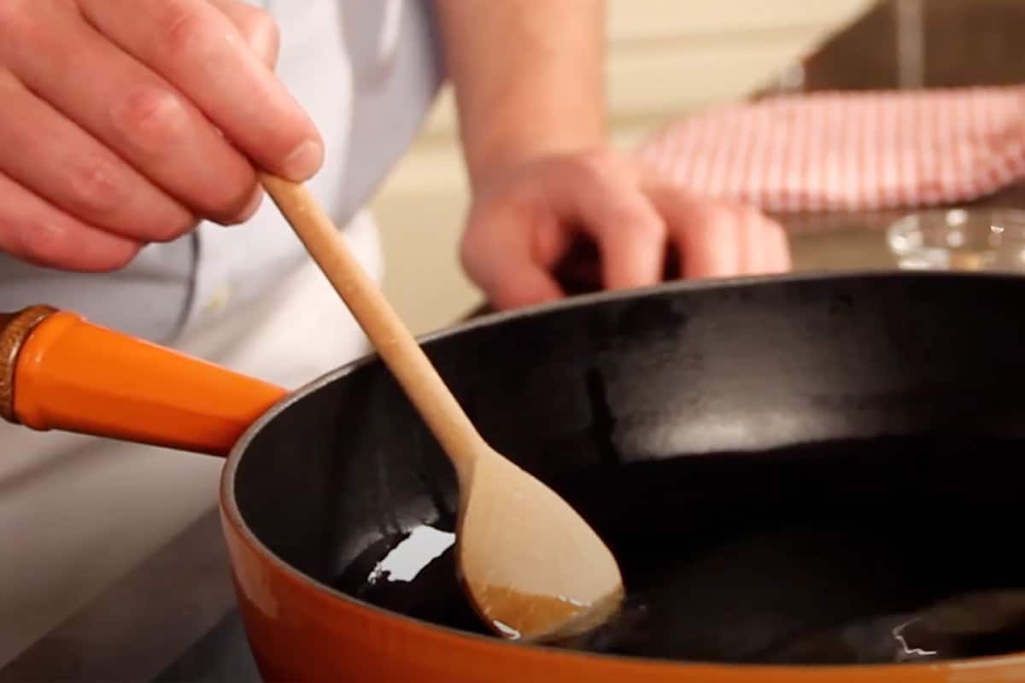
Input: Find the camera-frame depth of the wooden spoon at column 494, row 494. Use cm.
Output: 77.5cm
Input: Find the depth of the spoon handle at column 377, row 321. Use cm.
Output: 77.7cm
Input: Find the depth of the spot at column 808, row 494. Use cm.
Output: 88.5cm
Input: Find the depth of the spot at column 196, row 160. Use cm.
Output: 77.1cm
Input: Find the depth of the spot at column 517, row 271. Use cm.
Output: 109.2cm
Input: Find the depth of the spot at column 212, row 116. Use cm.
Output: 76.2cm
